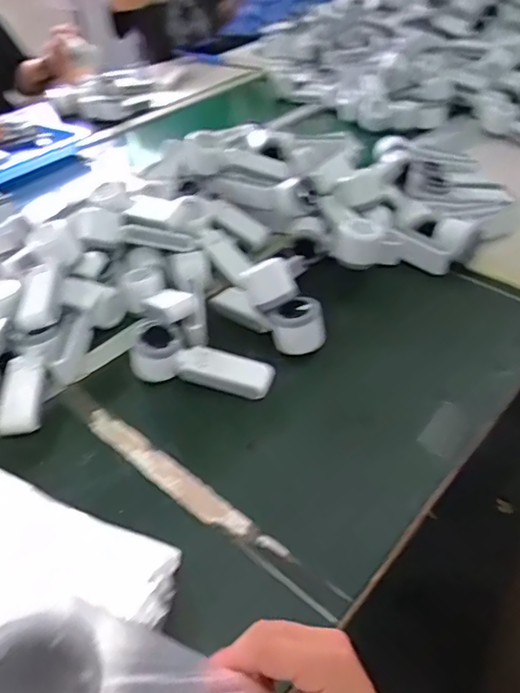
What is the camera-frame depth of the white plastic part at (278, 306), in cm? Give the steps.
Opposite edges: (261, 262), (313, 352)
True span parallel to the image plane: about 13.3 cm
Apparent span = sqrt((313 - 261)^2 + (352 - 262)^2) = 104 px
Focal length: about 540 px
Distance from the camera = focal length * true span / apparent span = 540 * 13.3 / 104 = 69.1 cm
